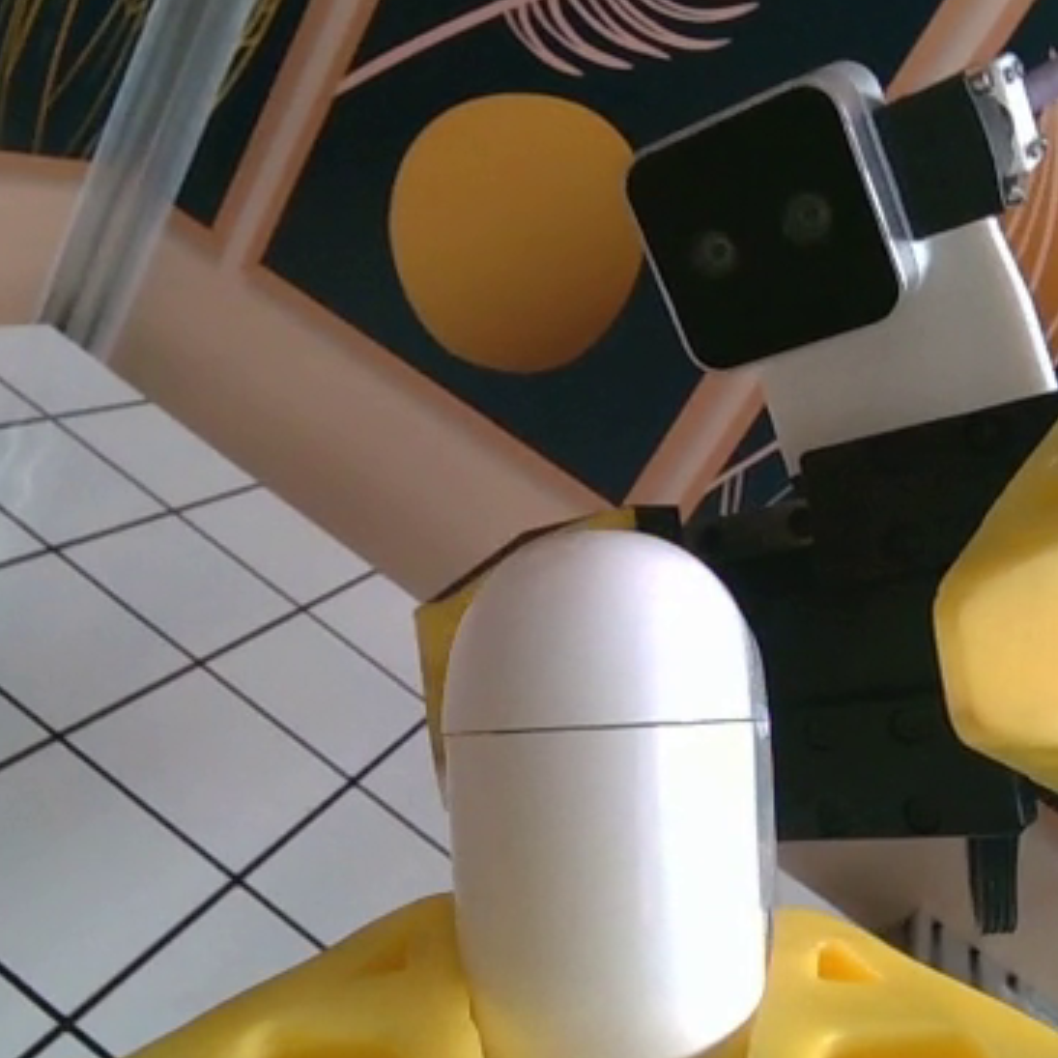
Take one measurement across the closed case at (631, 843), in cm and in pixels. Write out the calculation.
True size ≈ 2.2 cm
Opposite edges: (452, 860), (772, 831)
Apparent size = sqrt((772 - 452)^2 + (860 - 831)^2) = 321 px
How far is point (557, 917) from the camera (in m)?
0.069
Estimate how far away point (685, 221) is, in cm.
19.4
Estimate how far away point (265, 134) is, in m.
0.778
